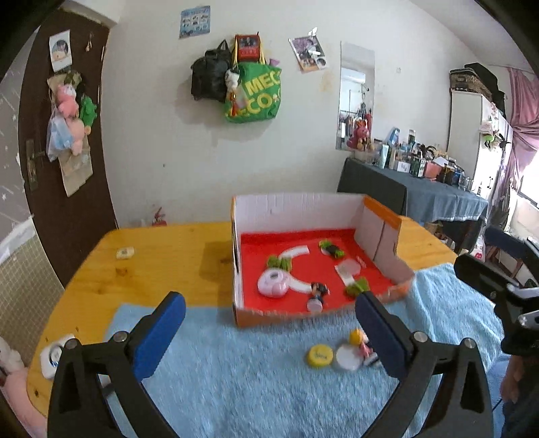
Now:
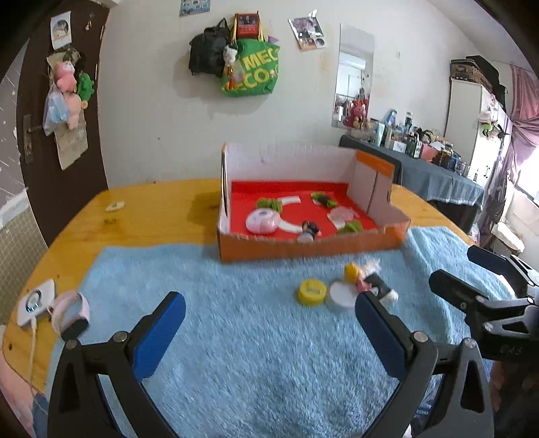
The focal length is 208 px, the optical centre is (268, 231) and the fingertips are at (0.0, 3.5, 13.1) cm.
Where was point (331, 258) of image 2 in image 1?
[338, 317]
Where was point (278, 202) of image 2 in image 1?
[288, 260]
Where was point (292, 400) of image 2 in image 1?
out of view
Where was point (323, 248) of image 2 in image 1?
[331, 313]
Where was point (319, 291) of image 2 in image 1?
[326, 357]
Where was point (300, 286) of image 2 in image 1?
[310, 351]
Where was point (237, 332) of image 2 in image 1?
[255, 394]
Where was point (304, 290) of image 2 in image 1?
[313, 355]
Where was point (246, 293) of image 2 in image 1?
[261, 358]
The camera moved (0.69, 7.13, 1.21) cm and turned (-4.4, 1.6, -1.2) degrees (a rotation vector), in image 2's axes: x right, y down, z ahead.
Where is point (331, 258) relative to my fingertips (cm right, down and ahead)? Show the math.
Match in image 1: (338, 317)
Lens distortion: too large to triangulate
Depth by eye ~ 27.3 cm
Right of the camera ~ 8.7 cm
Down from the camera ~ 3.6 cm
From the fingertips = (right, down, depth) - fingertips = (8.7, 3.6, 27.3) - (0.0, 3.5, 13.1) = (8.7, 0.1, 14.2) cm
Between the fingers? no
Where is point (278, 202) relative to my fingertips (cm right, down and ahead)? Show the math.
Match in image 1: (288, 260)
Lens distortion: small
With the camera's turn undone = (288, 260) rotated by (4.4, -1.6, 1.2) degrees = (282, 244)
Parallax in y = 244 - 202 = 42 px
Pixels from centre = 244 - 231 = 13 px
Depth = (focal length * move down - pixels from centre * move ahead) / parallax = (208 * 7.13 - 13 * 1.21) / 42 = (1483.04 - 15.73) / 42 = 1467.31 / 42 = 34.9 cm
Right of the camera = (x - centre x) * depth / focal length = (278 - 268) * 34.9 / 208 = 1.7 cm
Down from the camera = (y - centre y) * depth / focal length = (202 - 231) * 34.9 / 208 = -4.9 cm
From the fingertips = (right, down, depth) - fingertips = (1.7, -4.9, 34.9) - (0.0, 3.5, 13.1) = (1.7, -8.4, 21.8) cm
Between the fingers? no
